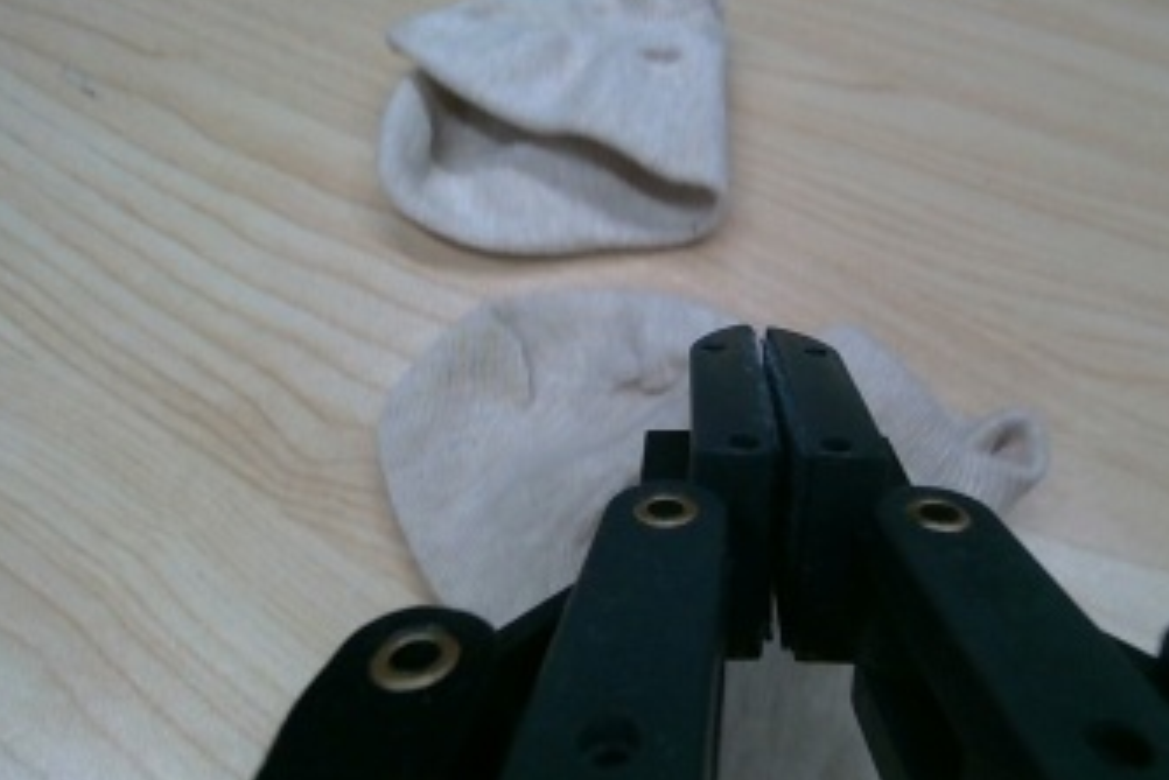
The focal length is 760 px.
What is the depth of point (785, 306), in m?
0.171
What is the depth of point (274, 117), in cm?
19.9
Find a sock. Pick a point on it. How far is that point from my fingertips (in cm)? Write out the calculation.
Where the fingertips would meet: at (755, 411), depth ~ 11.2 cm
Sock: at (554, 120), depth ~ 17.2 cm
Ahead = object depth - fingertip depth = 17.2 - 11.2 = 6.0 cm
Right of the fingertips ~ -4.1 cm
Down from the fingertips ~ -6.2 cm
Total distance = sqrt(ahead**2 + right**2 + down**2) = sqrt(6.0**2 + (-4.1)**2 + (-6.2)**2) = 9.6 cm
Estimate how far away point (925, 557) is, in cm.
6.6
